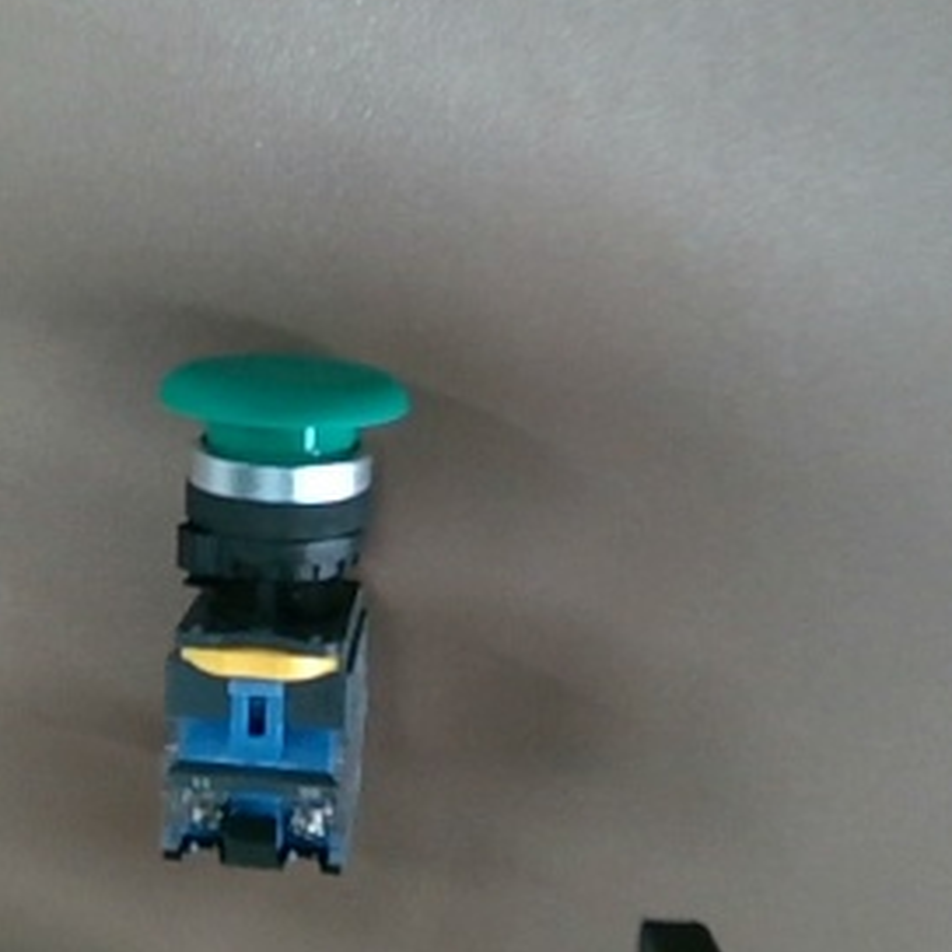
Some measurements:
depth of the green cap (inches): 8
